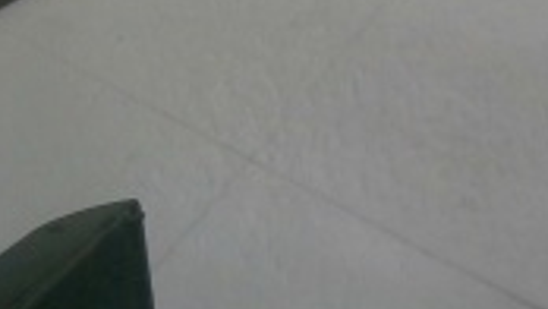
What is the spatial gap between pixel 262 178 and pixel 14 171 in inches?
2.86

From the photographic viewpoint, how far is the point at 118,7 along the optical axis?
234 mm

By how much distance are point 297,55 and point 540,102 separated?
0.230ft

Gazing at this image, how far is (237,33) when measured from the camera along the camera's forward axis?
212 mm

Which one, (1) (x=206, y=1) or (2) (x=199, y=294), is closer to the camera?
(2) (x=199, y=294)

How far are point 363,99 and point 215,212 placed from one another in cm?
4.8

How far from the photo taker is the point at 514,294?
139 mm

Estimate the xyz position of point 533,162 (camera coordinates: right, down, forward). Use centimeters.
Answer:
(6.2, 0.2, 15.5)

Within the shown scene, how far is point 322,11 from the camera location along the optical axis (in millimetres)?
206

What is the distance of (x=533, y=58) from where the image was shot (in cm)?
17.2

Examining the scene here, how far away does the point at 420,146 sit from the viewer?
6.61 inches

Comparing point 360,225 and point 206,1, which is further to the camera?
point 206,1

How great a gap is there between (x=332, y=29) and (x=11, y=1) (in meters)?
0.114

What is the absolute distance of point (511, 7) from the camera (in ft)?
0.605

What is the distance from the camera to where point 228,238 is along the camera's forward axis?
171 mm

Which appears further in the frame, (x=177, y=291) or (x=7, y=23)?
(x=7, y=23)

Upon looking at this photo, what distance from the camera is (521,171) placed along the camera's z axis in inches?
6.10

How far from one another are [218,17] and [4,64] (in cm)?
6.9

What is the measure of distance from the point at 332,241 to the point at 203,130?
5.3 centimetres

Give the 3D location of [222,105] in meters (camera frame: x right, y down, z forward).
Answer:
(-0.013, -0.013, 0.196)

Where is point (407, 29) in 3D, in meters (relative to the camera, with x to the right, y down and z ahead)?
(0.038, -0.035, 0.192)
